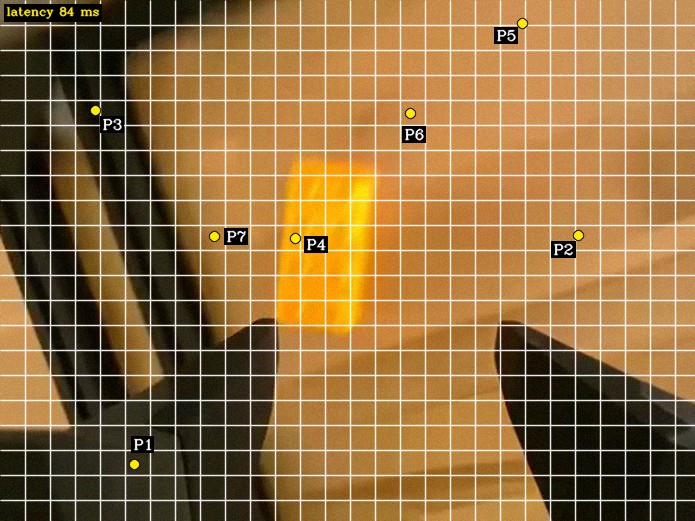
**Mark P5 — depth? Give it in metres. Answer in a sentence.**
It's 0.194m away.

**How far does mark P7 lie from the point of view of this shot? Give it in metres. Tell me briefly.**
Estimated at 0.216m.

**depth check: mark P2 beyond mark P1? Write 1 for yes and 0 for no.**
1

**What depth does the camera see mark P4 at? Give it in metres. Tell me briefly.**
0.193m from the camera.

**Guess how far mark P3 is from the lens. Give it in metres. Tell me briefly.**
Maybe 0.205m.

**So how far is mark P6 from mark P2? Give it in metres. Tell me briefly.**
Roughly 0.087m in a straight line.

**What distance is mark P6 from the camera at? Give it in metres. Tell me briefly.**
Somewhere near 0.202m.

